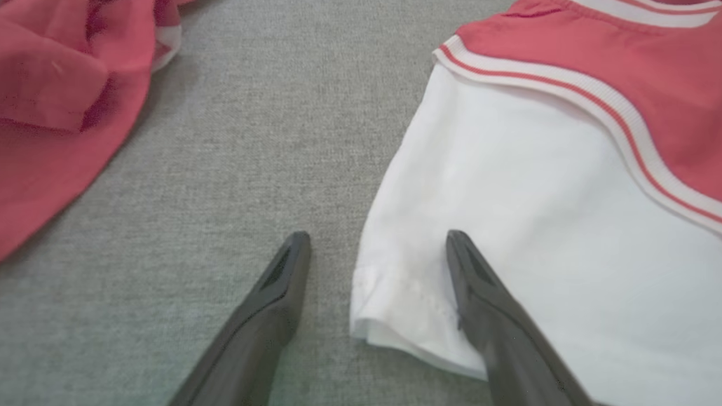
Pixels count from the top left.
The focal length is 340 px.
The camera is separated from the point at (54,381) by 81 mm.
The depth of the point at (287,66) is 152 mm.
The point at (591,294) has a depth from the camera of 95 mm.
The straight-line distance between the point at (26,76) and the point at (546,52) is 183 mm.
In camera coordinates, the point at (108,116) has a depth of 121 mm.
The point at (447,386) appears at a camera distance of 84 mm.
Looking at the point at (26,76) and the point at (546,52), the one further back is the point at (546,52).
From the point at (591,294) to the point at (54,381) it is 143 mm.
